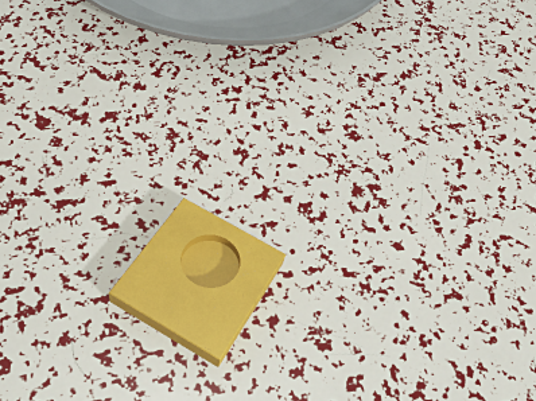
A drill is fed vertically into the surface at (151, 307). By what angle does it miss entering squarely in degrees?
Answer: 1 degree
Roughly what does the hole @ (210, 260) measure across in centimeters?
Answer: 3.0 cm
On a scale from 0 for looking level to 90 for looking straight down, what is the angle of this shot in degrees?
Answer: 56 degrees
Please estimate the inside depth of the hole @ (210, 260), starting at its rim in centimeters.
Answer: 0.6 cm
